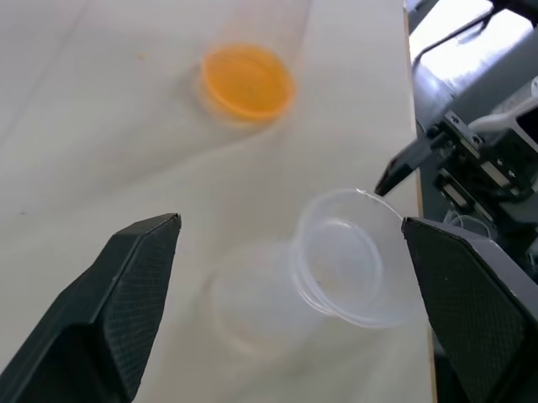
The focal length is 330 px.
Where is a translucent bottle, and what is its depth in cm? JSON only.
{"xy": [247, 65], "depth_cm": 34.0}
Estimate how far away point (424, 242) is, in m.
0.091
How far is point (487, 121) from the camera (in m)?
0.212
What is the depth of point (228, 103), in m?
0.315
